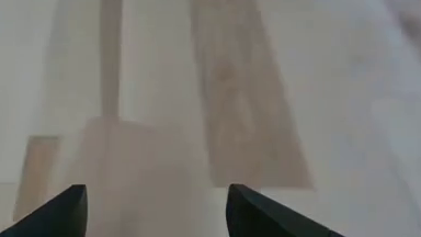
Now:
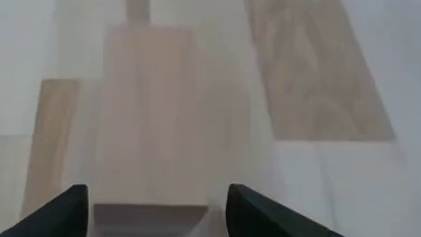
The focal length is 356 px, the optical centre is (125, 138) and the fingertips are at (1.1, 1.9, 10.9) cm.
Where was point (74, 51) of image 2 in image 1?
[55, 112]
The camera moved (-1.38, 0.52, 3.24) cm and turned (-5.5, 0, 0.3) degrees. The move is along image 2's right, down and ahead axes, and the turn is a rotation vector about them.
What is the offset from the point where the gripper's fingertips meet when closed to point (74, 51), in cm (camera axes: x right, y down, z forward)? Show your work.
Match in image 1: (55, 112)
Lens distortion: small
Without the rotation = (55, 112) rotated by (5.5, 0, -0.3) degrees = (54, 78)
Shift in y = 78 − 51 = 27 px
Pixels from centre = 78 − 138 = -60 px
Depth = (focal length × move down − pixels from centre × move ahead) / shift = (356 × 0.52 − (-60) × 3.24) / 27 = (185.12 − (-194.4)) / 27 = 379.52 / 27 = 14.1 cm
Right of the camera = (x − centre x) × depth / focal length = (74 − 125) × 14.1 / 356 = -2.0 cm
Down from the camera = (y − centre y) × depth / focal length = (51 − 138) × 14.1 / 356 = -3.4 cm
From the fingertips = (right, down, depth) − fingertips = (-2.0, -3.4, 14.1) − (1.1, 1.9, 10.9) = (-3.1, -5.3, 3.2) cm
Between the fingers? no
